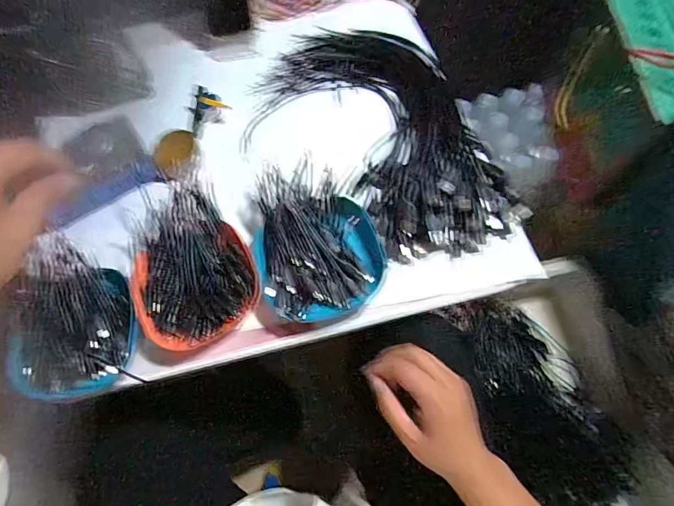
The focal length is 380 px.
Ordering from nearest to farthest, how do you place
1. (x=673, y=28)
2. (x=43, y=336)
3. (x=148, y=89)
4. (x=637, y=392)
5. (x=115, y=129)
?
(x=43, y=336), (x=115, y=129), (x=148, y=89), (x=673, y=28), (x=637, y=392)

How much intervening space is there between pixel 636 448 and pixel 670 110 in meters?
0.581

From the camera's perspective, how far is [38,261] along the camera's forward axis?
0.407 meters

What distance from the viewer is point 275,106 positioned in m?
0.543

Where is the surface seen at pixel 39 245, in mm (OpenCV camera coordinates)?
(-346, -9, 411)

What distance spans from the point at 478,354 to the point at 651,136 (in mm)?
439

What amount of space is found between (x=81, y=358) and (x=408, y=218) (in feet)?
1.312

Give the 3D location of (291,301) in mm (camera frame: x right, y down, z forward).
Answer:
(-52, 53, 418)

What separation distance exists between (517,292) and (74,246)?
913 millimetres

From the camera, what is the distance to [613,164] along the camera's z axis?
689mm

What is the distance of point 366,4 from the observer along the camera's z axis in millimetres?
609

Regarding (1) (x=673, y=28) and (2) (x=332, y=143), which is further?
(1) (x=673, y=28)

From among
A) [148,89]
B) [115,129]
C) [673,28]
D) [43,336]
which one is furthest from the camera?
[673,28]

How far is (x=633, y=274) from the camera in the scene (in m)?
0.685

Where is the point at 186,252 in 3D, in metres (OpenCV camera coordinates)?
(-0.177, 0.000, 0.432)

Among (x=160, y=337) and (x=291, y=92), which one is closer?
(x=160, y=337)

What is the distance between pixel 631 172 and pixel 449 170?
391 mm

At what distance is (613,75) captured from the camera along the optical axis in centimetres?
66.0

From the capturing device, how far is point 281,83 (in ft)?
1.818

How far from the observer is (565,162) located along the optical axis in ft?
2.612

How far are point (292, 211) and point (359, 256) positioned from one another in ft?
0.306

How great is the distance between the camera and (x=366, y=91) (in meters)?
0.550

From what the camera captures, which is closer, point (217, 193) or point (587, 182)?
point (217, 193)
